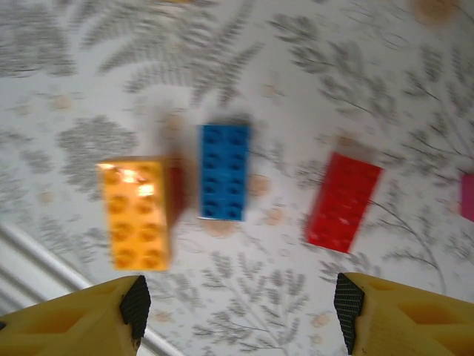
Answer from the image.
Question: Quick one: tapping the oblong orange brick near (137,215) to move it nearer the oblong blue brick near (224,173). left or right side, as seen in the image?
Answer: Left

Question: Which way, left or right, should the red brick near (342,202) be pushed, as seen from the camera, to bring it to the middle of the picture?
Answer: Left

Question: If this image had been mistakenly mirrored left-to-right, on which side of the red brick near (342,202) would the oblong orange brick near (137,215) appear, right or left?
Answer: Right

